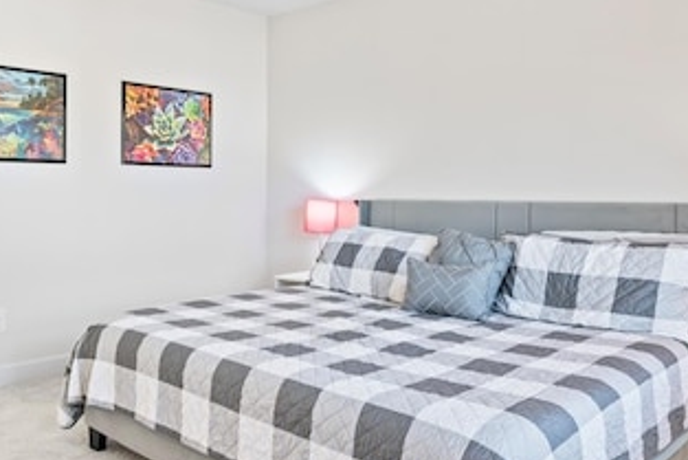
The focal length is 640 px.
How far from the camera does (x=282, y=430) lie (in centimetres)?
206

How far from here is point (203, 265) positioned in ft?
16.1

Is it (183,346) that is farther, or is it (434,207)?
(434,207)

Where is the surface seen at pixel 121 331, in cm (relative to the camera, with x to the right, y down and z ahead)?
(-95, 43, 269)

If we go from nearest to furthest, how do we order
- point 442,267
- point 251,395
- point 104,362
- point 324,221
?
point 251,395 → point 104,362 → point 442,267 → point 324,221

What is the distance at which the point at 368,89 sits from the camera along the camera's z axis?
4.65 meters

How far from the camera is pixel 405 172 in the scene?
449cm

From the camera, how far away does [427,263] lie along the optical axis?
3395mm

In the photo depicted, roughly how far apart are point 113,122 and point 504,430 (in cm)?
340

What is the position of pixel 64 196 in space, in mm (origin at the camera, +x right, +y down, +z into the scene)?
(-1817, -217, 3993)

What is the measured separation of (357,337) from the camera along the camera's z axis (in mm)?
2681

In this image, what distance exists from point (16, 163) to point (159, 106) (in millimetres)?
1118

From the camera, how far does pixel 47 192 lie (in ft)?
12.8

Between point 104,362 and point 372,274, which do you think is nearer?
point 104,362

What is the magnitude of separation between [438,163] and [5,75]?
2.78 metres

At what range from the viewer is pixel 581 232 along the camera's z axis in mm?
3625

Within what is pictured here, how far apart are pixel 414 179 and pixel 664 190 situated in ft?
4.94

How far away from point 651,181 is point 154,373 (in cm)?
268

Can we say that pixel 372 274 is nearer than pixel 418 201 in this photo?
Yes

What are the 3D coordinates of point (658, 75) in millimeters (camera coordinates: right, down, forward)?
(1601, -808, 3477)

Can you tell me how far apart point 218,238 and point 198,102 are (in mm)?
1074

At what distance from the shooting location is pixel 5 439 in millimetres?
2948

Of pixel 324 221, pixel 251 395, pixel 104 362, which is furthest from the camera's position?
pixel 324 221
